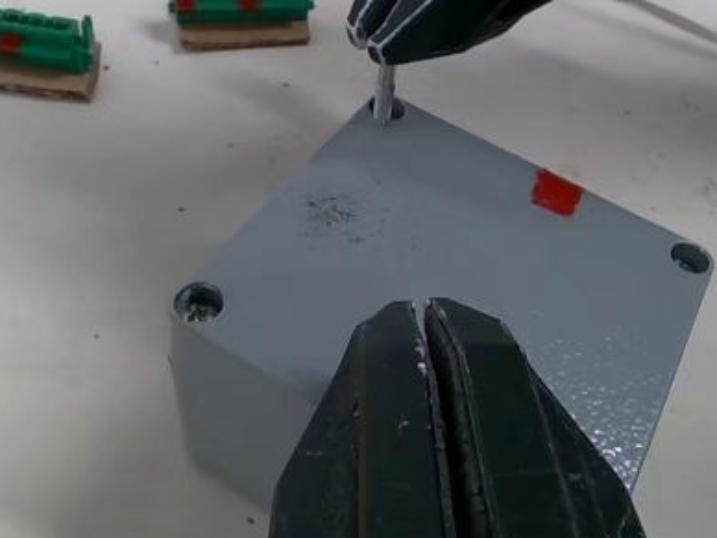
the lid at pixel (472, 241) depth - 13.3 cm.
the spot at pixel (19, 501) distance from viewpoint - 14.5 cm.
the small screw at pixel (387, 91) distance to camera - 14.0 cm.
